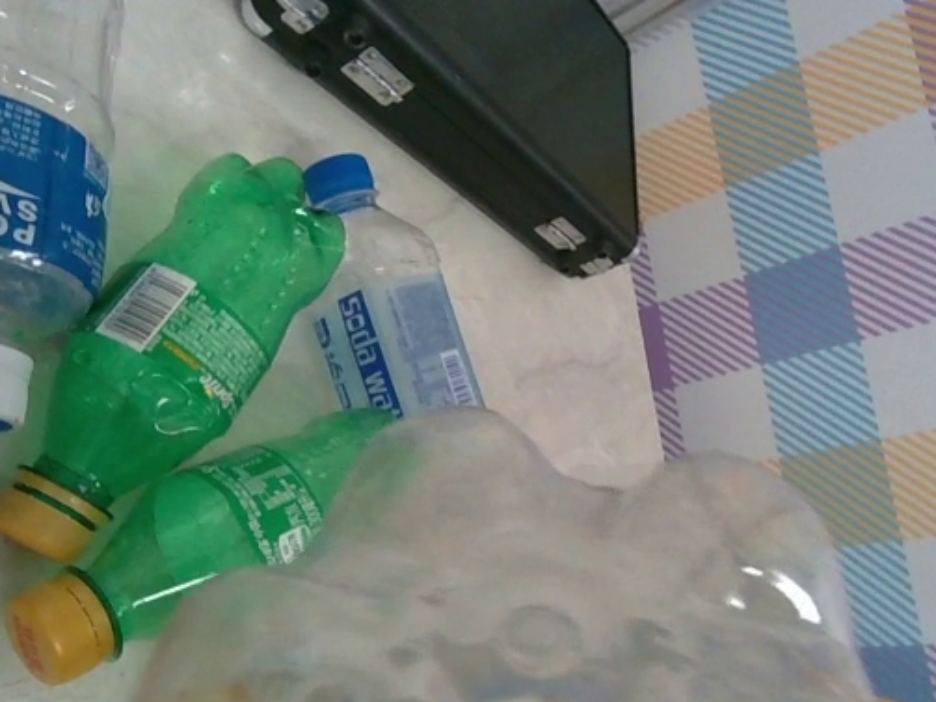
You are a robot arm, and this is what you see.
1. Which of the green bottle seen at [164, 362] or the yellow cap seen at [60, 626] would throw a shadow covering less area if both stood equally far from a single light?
the yellow cap
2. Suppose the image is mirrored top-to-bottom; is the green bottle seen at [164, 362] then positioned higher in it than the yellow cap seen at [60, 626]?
no
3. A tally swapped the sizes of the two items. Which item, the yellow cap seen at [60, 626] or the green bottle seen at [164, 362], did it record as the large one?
the yellow cap
